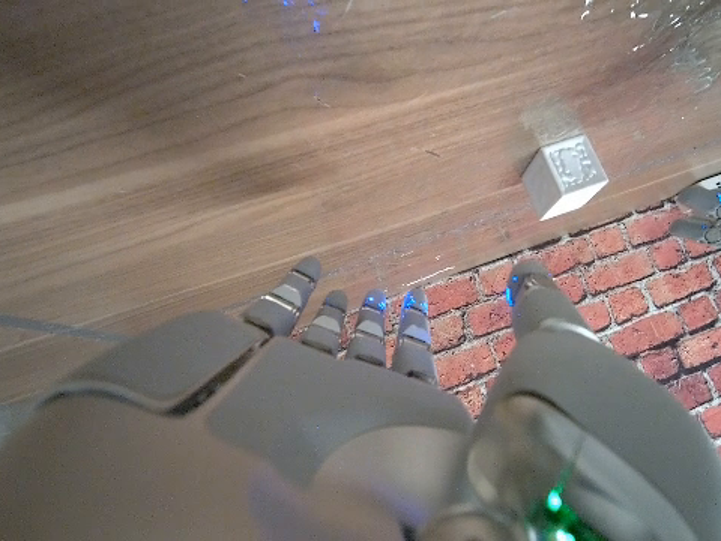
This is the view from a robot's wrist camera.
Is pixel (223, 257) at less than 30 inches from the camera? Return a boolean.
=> true
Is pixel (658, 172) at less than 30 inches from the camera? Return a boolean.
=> true
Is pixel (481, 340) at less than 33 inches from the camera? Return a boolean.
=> true
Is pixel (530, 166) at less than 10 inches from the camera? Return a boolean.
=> false
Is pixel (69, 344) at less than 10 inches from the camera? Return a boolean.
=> false
